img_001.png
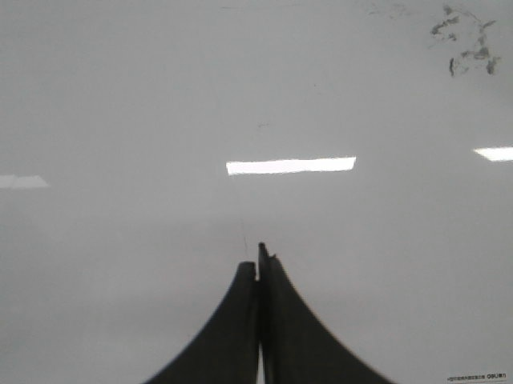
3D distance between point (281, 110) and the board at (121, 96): 5.1 in
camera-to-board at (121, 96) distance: 12.6 in
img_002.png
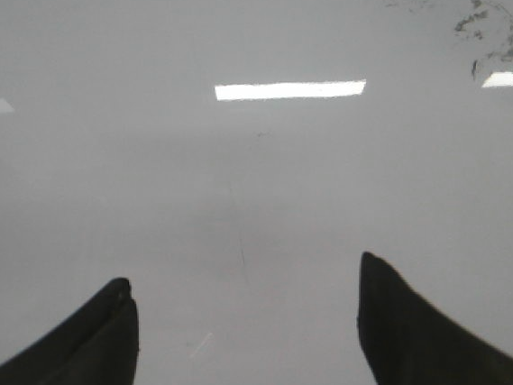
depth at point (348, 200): 13.1 in
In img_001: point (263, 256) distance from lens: 12.0 in
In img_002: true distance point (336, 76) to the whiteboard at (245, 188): 4.2 in
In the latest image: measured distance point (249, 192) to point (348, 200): 2.9 in
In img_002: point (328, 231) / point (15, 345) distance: 10.3 in
